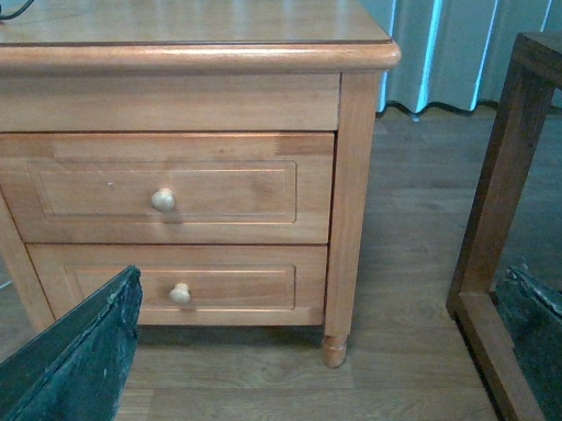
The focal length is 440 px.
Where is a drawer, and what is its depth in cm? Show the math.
Location: (237, 285)
Endpoints: (41, 283), (324, 285)
Span in the image = √((324 − 41)² + (285 − 283)²) = 283 px
True span ≈ 36.7 cm
Depth = focal length × true span / span in the image = 440 × 36.7 / 283 = 57.1 cm
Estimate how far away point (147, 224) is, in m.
0.51
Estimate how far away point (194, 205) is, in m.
0.49
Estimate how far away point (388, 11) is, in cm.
130.3
